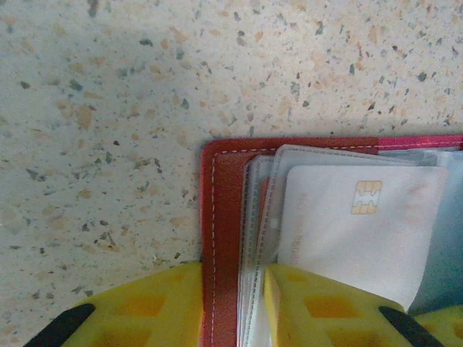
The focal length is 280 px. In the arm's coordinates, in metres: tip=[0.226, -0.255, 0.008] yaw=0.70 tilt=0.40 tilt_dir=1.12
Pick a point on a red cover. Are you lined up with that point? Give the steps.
Red cover: at (226, 157)
Where the gripper would land: (235, 276)
Offset right in the image ≈ -0.002 m
Offset up in the image ≈ 0.041 m
Image right, in the arm's axes = (cos(yaw), sin(yaw)) = (cos(0.70), sin(0.70)) = (0.765, 0.644)
Image up, in the arm's axes = (-sin(yaw), cos(yaw)) = (-0.644, 0.765)
Move = offset right × image right + offset up × image up = -0.002 × (0.765, 0.644) + 0.041 × (-0.644, 0.765) = (-0.028, 0.030) m
Target = tip + move = (0.226, -0.255) + (-0.028, 0.030) = (0.198, -0.225) m
Length of the move = √((-0.028)² + 0.030²) = 0.041 m
Lined up (within 0.02 m)? 0.041 ≥ 0.02, so no
